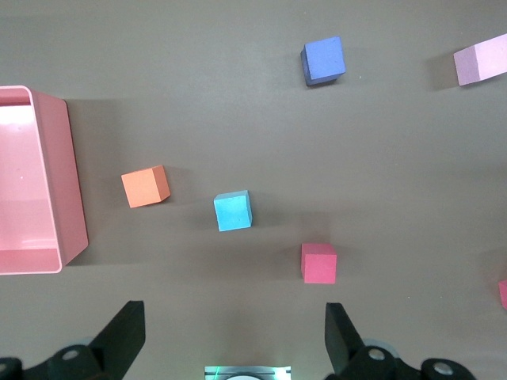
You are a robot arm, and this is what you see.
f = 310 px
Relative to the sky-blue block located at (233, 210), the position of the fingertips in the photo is lower.
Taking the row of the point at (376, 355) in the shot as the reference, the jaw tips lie above it.
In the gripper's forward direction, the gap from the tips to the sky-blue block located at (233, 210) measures 39 centimeters.
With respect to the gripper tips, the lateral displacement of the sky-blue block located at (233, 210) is 3 centimeters left.
